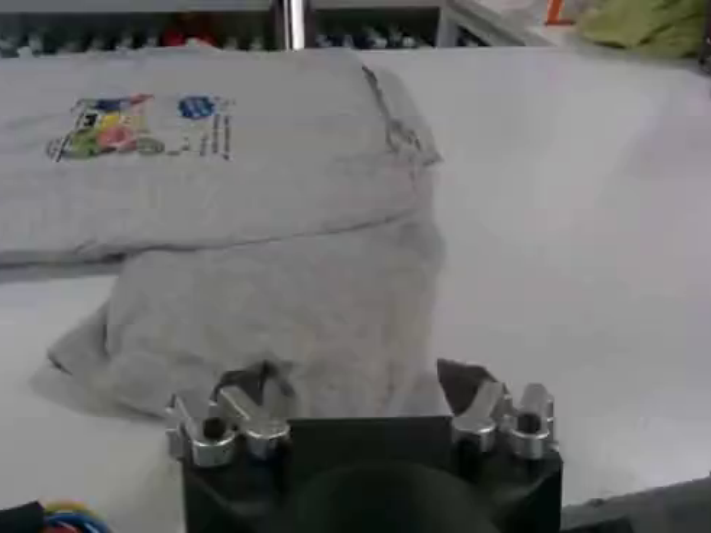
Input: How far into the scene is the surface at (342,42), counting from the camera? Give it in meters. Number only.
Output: 1.406
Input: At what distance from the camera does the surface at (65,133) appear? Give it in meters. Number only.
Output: 0.404
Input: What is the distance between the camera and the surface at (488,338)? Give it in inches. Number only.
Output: 9.8
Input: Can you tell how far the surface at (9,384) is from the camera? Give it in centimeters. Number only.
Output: 21.3
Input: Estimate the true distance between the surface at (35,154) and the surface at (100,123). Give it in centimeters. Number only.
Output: 6.7
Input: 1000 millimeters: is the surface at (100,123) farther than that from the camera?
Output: no
